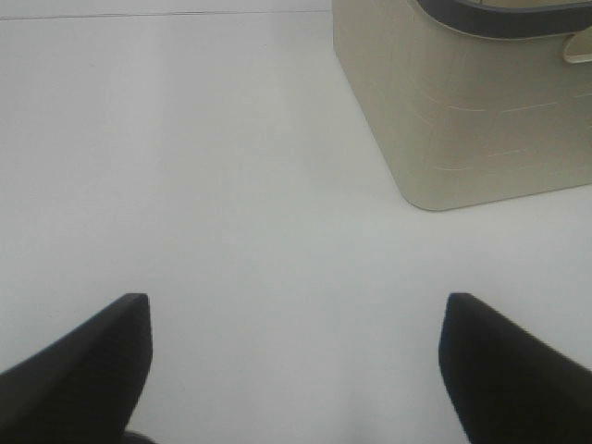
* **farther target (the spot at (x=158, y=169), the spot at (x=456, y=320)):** the spot at (x=158, y=169)
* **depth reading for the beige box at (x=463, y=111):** 34 centimetres
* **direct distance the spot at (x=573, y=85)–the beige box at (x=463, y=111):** 8 centimetres
